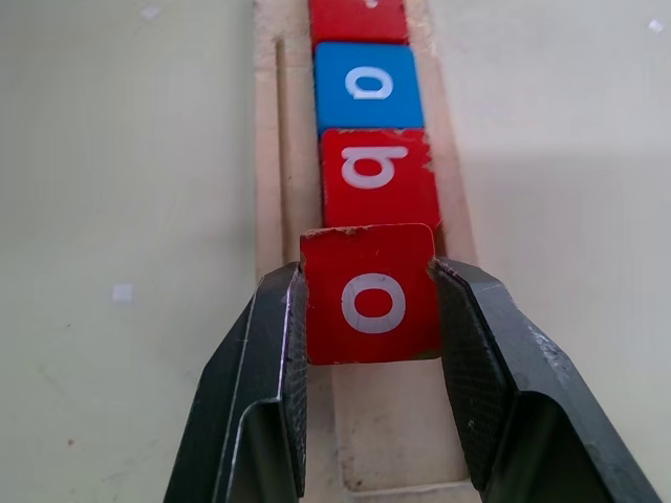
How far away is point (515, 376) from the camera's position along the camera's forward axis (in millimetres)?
59

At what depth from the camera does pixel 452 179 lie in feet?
0.39

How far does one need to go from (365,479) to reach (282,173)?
8.0 centimetres

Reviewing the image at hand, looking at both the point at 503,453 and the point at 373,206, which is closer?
the point at 503,453

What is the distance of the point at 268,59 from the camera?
129 millimetres

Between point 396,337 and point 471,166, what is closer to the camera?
point 396,337

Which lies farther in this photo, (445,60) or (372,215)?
(445,60)

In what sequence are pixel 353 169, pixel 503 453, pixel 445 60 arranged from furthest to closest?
1. pixel 445 60
2. pixel 353 169
3. pixel 503 453

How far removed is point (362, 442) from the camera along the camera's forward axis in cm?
9.6

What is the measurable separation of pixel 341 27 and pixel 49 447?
139 millimetres

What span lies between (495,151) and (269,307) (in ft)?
0.31

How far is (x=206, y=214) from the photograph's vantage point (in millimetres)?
116

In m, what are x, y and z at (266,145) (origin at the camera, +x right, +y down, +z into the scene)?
(-0.018, -0.030, 0.119)

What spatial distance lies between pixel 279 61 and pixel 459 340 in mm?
101

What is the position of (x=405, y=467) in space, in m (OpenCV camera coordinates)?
(0.017, 0.050, 0.094)

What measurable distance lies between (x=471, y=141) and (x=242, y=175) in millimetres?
72

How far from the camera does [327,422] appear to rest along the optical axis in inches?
3.81

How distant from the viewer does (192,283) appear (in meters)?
0.11

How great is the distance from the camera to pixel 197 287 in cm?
11.0

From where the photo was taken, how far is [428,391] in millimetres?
102

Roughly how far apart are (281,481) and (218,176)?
0.277 ft

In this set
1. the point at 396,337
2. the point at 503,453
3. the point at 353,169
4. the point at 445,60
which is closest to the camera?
the point at 503,453

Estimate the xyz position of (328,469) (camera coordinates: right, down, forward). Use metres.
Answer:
(-0.001, 0.049, 0.093)
